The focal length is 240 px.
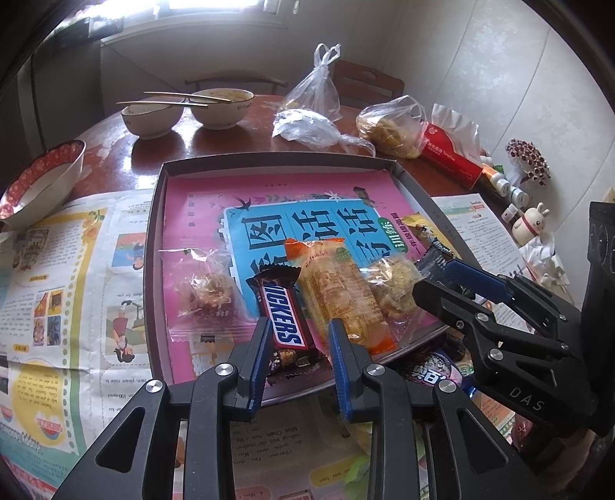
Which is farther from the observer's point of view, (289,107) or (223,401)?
(289,107)

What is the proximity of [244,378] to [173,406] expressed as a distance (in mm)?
28

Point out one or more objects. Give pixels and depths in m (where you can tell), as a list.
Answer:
- orange-ended wafer pack [338,296]: 0.152 m
- red-rimmed bowl [42,181]
- clear-wrapped pastry [204,292]
- grey tray [154,246]: 0.153 m

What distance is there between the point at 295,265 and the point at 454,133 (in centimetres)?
50.9

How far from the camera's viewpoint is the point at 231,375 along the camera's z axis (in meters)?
0.073

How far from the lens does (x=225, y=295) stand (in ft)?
0.452

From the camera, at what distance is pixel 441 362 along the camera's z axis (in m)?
0.139

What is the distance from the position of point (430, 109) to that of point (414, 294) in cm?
118.3

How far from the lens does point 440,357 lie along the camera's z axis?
0.470 feet

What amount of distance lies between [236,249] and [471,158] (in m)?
0.536

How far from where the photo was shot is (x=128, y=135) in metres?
0.298

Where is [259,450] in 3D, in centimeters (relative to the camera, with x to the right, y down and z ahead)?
(-2.8, 11.9, 11.5)

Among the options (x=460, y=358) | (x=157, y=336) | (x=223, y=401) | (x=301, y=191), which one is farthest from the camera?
(x=301, y=191)

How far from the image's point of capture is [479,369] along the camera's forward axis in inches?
3.00

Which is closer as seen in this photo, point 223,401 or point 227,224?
point 223,401

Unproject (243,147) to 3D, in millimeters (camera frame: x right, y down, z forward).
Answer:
(-89, -174, 320)

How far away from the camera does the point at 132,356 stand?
0.128 metres

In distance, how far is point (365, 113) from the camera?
41.6 centimetres
